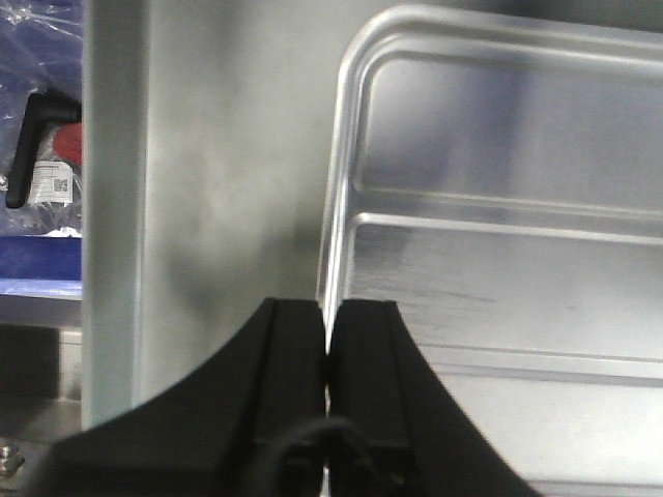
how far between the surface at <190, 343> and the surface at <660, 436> 154mm
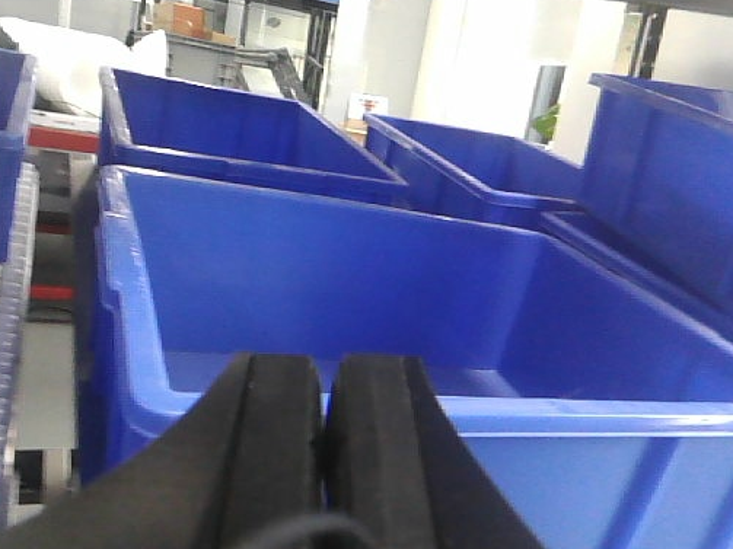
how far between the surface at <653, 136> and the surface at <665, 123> 21mm
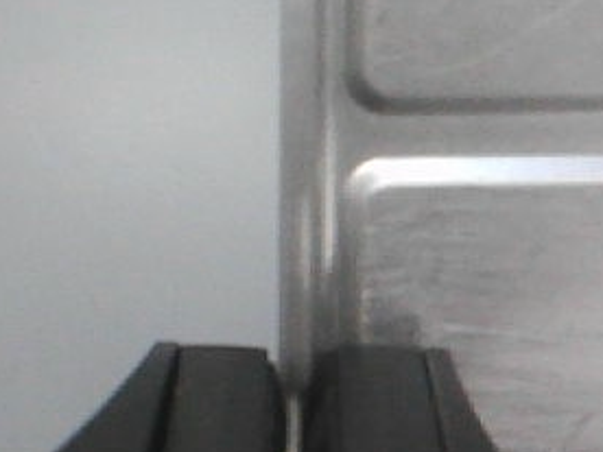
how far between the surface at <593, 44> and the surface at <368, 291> 38mm
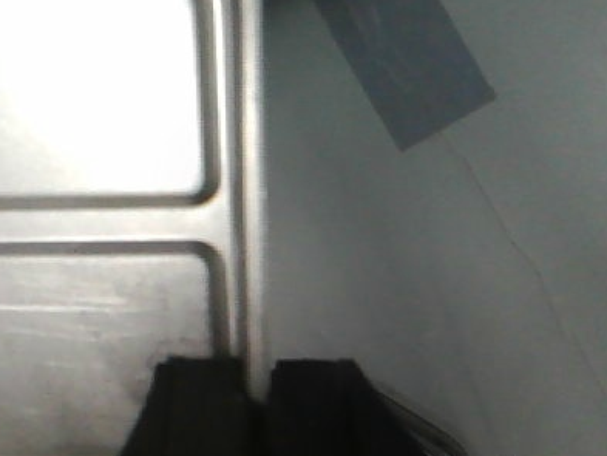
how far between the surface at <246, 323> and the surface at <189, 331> 12mm
